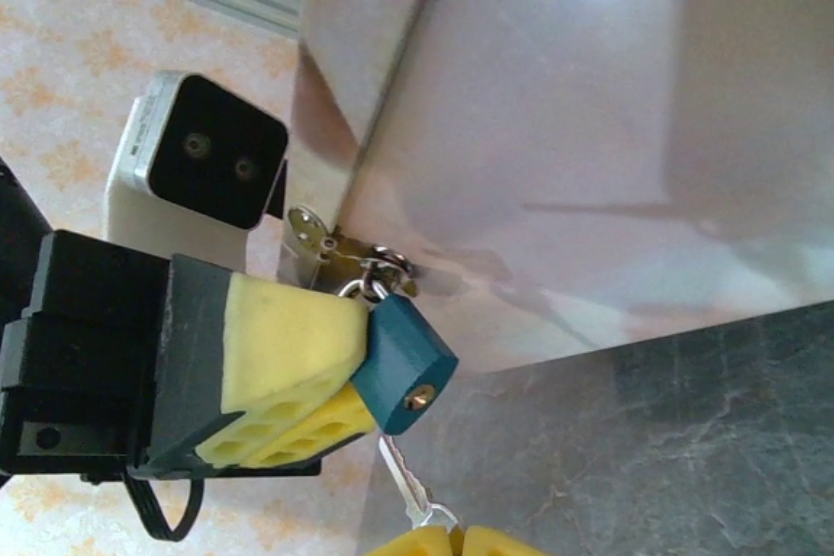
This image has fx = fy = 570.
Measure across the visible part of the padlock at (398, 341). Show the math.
Physical size ≈ 2.4 cm
Edge pixels: (352, 380), (425, 320)
Size in pixels = sqrt((425 - 352)^2 + (380 - 320)^2) = 94 px
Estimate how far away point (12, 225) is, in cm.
20.3
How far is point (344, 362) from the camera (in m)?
0.135
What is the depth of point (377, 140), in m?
0.113
